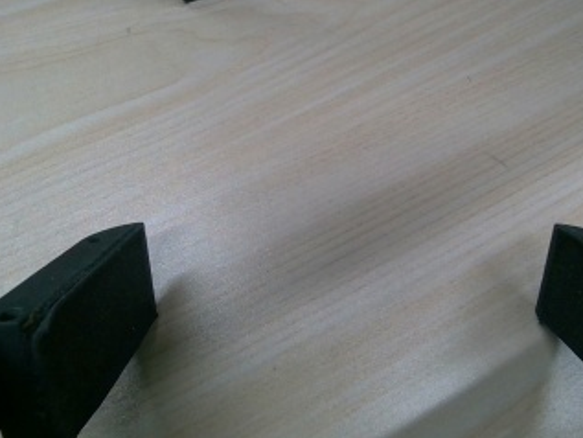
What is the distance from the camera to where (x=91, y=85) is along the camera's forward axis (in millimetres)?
133

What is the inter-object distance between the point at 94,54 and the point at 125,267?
0.10m

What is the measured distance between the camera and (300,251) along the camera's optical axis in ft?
0.34

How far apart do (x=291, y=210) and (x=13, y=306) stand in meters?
0.07

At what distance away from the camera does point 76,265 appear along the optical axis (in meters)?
0.07

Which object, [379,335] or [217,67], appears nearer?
[379,335]

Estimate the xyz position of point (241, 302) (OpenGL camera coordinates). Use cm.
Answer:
(-1.2, -2.1, -10.0)

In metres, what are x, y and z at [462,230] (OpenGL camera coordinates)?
(0.046, -0.003, -0.105)

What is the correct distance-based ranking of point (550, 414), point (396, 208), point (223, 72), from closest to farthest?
1. point (550, 414)
2. point (396, 208)
3. point (223, 72)

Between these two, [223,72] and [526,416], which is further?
[223,72]

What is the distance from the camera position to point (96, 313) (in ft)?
0.22

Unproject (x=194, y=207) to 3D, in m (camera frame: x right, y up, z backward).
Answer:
(-0.027, 0.003, -0.112)

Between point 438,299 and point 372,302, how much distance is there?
1.7 centimetres

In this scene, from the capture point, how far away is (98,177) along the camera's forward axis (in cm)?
11.7

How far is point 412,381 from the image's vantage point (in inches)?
3.54

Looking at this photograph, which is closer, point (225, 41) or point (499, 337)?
point (499, 337)

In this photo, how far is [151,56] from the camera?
0.14 meters

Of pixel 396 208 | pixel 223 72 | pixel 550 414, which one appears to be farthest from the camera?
pixel 223 72

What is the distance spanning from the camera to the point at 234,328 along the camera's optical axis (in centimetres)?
9.7

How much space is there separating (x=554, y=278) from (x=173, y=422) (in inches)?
3.41

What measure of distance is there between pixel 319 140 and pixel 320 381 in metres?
0.07

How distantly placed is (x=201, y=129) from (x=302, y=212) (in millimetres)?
42

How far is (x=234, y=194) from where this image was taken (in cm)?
11.3
